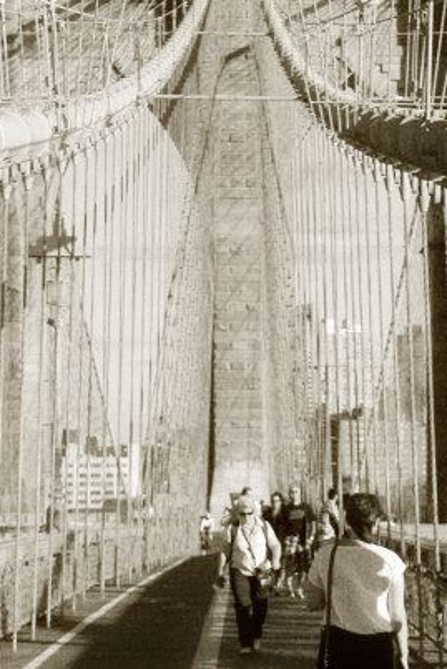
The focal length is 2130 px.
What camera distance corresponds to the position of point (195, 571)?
3460 centimetres

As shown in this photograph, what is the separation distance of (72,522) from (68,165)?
9.32 metres

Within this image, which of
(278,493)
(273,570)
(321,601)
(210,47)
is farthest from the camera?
(210,47)

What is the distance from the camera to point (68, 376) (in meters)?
25.4

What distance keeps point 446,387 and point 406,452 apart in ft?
17.4

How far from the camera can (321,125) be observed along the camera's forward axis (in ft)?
96.1

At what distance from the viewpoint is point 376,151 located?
19.4 metres

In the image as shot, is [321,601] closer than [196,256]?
Yes

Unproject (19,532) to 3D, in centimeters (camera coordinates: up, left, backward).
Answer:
(-167, 173, -1799)

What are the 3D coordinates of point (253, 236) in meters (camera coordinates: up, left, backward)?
(2.09, -0.64, -45.73)

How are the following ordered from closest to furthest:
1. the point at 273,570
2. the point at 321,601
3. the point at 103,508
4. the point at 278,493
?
the point at 321,601 < the point at 273,570 < the point at 103,508 < the point at 278,493

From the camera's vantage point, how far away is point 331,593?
7.86 metres

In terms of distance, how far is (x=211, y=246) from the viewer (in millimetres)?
45663

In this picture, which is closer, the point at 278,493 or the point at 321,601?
the point at 321,601

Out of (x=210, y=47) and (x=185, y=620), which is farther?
(x=210, y=47)

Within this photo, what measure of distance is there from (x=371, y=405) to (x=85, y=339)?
168 inches

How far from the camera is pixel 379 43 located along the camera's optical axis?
4141 cm

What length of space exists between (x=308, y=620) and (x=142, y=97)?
30.2ft

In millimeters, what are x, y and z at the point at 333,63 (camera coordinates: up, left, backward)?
(4890, -1985, -38880)

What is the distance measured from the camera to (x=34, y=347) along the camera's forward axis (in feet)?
125

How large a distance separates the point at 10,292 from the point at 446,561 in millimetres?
5225

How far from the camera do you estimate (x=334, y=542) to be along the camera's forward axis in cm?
804

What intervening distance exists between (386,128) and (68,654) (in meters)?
5.07
